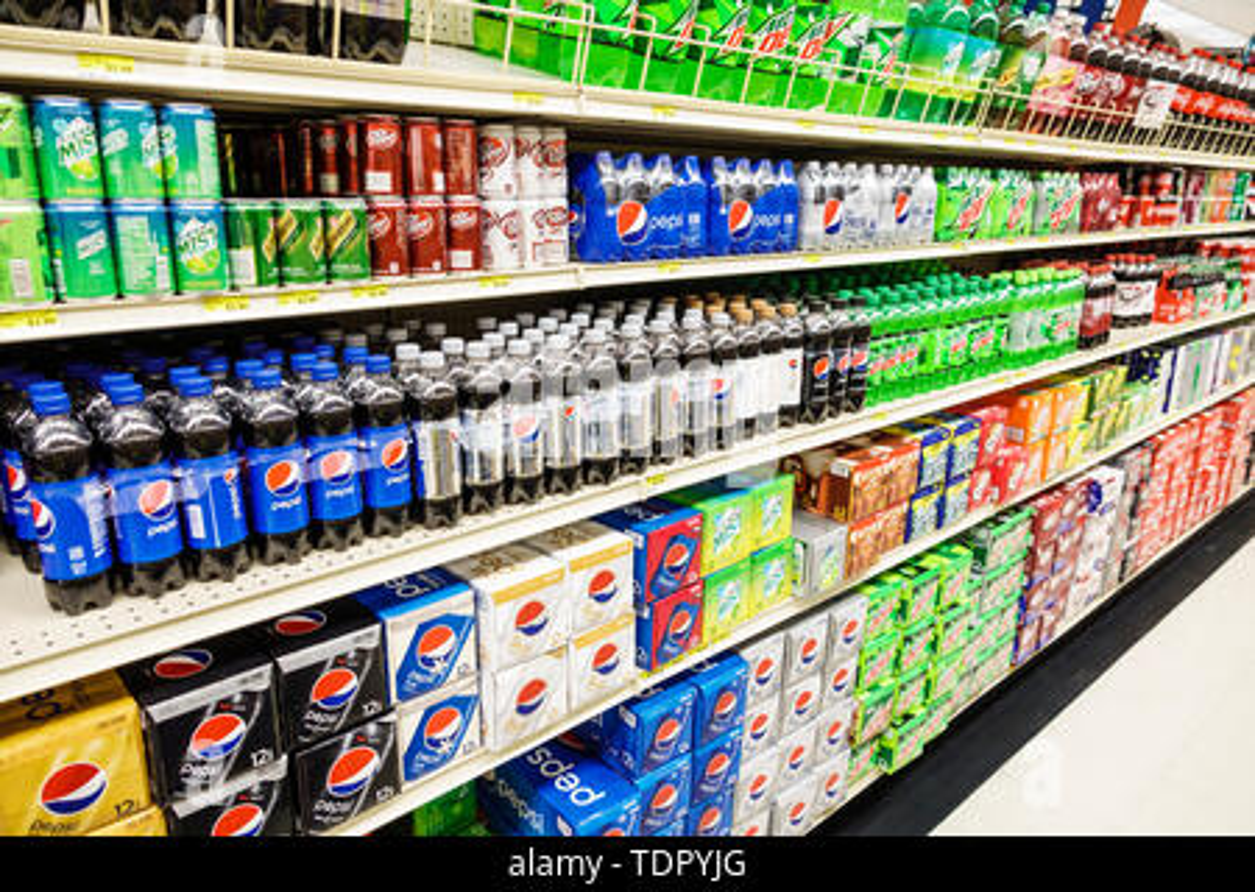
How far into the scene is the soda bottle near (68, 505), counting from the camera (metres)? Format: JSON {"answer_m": 1.17}
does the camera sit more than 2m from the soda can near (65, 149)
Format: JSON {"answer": false}
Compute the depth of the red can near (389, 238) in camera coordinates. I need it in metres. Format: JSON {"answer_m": 1.41}
